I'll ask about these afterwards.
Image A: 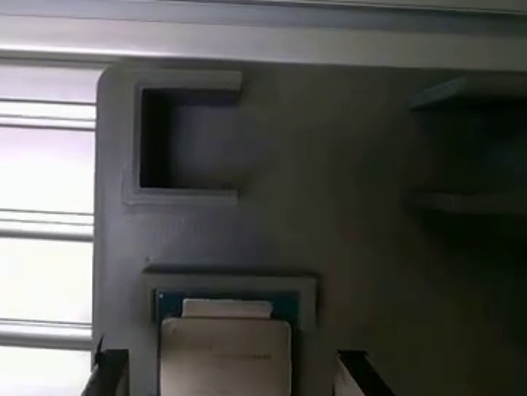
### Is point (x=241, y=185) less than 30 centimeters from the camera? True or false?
True

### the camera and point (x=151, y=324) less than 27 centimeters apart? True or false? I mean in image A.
True

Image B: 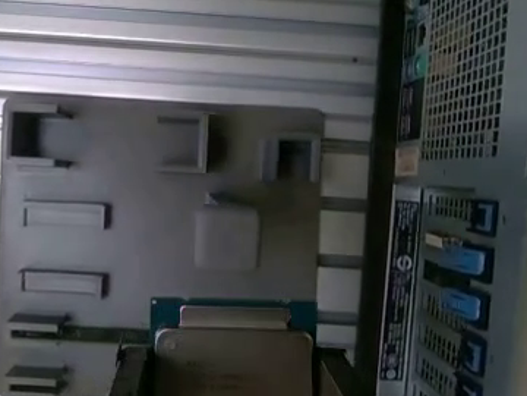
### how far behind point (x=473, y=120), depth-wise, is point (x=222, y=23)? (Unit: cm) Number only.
10.3

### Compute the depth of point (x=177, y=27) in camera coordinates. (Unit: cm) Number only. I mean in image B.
39.0

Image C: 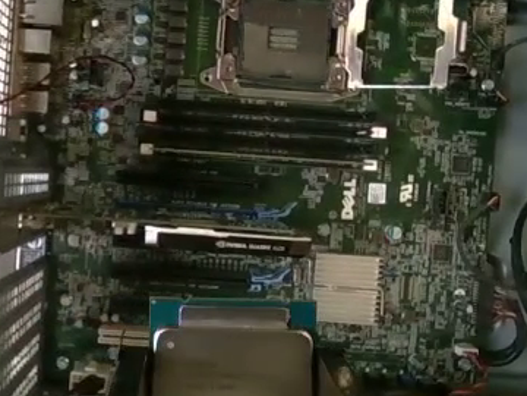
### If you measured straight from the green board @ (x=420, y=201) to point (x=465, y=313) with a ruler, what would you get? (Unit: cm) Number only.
7.8

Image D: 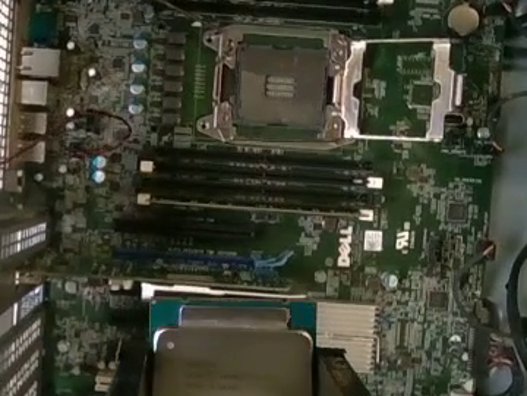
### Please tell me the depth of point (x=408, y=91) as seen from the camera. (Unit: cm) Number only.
38.7

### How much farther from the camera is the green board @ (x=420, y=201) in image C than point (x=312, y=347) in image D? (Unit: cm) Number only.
22.9

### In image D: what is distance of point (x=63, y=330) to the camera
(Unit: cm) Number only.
36.7

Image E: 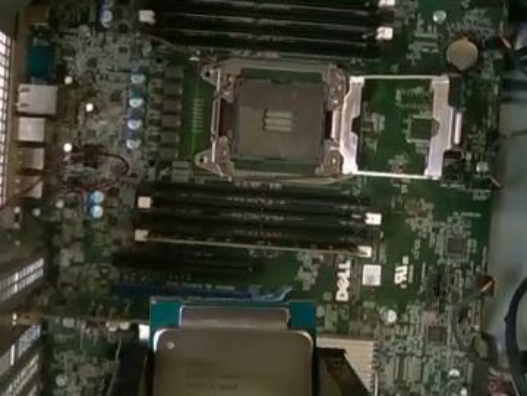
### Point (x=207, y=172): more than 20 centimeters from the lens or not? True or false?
True

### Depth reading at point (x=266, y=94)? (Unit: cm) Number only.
37.0

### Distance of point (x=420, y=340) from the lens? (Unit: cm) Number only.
39.4

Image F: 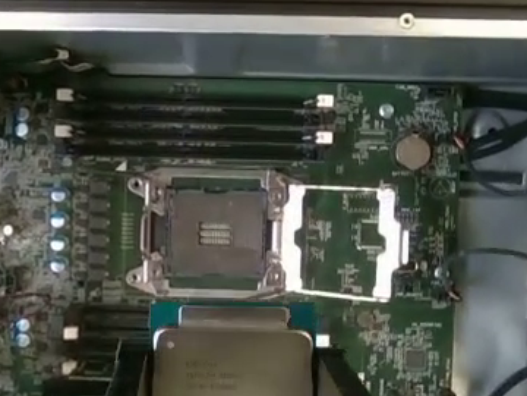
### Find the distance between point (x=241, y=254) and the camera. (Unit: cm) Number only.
34.0

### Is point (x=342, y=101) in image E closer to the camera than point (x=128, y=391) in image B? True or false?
False

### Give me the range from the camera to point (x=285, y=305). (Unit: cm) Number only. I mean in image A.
19.2

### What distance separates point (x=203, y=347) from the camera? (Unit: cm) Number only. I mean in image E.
15.6

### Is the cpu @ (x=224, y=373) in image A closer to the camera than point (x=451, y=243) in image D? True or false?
True

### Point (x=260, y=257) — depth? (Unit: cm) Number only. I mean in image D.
38.0

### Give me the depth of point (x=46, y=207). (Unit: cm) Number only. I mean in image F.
32.8

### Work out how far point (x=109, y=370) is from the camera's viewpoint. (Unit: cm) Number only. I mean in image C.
36.8

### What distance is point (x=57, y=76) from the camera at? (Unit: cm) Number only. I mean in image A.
19.7

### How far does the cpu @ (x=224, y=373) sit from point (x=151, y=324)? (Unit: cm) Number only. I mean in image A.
2.9

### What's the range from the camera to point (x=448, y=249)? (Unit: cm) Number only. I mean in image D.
39.6

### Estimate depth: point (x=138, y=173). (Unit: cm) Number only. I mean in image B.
38.5

